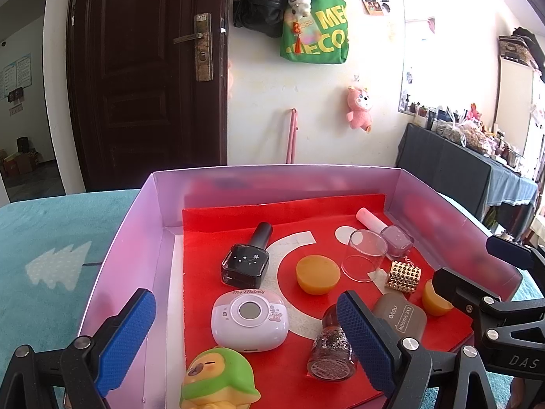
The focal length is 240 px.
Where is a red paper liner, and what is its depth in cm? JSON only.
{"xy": [285, 402], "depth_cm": 11.3}
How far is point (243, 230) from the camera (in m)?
0.254
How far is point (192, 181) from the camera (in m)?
0.235
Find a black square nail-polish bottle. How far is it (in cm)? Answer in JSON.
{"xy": [246, 263], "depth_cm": 19.0}
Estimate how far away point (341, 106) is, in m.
1.078
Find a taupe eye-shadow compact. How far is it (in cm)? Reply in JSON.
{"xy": [401, 314], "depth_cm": 14.2}
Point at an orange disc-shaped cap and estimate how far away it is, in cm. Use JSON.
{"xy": [317, 275], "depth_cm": 18.2}
